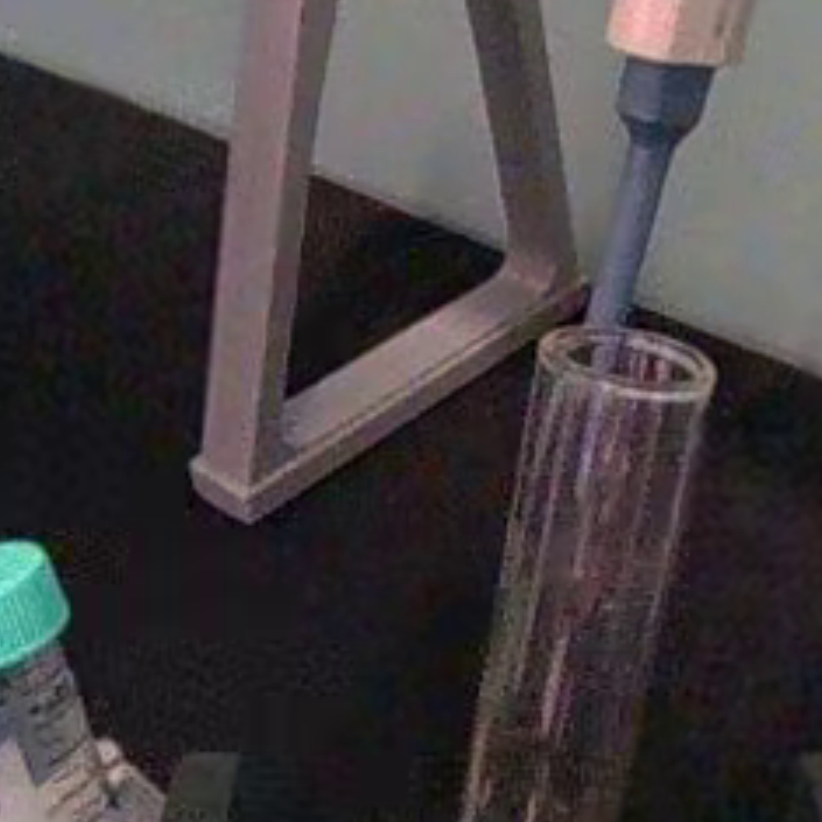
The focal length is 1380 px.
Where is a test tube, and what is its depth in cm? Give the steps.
Location: (599, 585)
Opposite edges: (481, 694), (639, 722)
Apparent span = sqrt((639 - 481)^2 + (722 - 694)^2) = 160 px
Actual span ≈ 1.8 cm
Distance from the camera = focal length * actual span / apparent span = 1380 * 1.8 / 160 = 15.5 cm
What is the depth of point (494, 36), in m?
0.420
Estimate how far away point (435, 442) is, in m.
0.435
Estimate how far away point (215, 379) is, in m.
0.400
